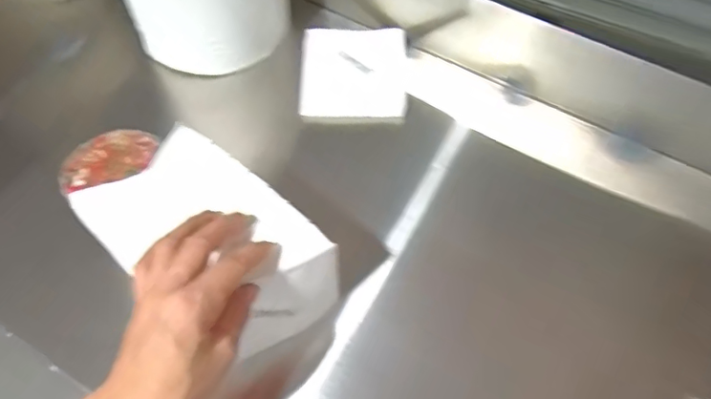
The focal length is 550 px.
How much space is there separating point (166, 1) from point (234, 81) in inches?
6.75

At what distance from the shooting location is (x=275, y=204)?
426 millimetres

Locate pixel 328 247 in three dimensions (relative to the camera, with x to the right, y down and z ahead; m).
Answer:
(-0.020, 0.036, 0.407)

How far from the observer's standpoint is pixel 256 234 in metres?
0.416

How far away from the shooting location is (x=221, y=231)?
15.11 inches

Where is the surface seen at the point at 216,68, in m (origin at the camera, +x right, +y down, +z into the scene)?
(-0.167, -0.158, 0.658)

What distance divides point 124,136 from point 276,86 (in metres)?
0.330

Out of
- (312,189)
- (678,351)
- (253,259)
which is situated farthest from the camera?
(312,189)

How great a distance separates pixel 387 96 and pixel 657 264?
355mm

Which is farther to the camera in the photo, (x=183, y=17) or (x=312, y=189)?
(x=312, y=189)

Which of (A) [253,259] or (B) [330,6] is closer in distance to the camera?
(A) [253,259]

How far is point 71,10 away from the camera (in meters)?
0.672

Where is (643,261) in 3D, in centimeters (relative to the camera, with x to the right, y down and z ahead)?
(32.9, 7.0, 62.7)

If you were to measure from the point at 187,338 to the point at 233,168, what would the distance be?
0.156 m

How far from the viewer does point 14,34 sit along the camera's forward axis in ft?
2.058

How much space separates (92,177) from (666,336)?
0.592 metres

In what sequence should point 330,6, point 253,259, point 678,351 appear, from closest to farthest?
point 253,259 → point 678,351 → point 330,6

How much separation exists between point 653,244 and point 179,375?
0.533m

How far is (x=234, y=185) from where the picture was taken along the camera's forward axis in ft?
1.424

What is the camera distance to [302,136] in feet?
2.866

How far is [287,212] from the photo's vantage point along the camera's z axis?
1.381 feet

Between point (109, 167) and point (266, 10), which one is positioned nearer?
point (109, 167)

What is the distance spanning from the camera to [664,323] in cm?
59.0
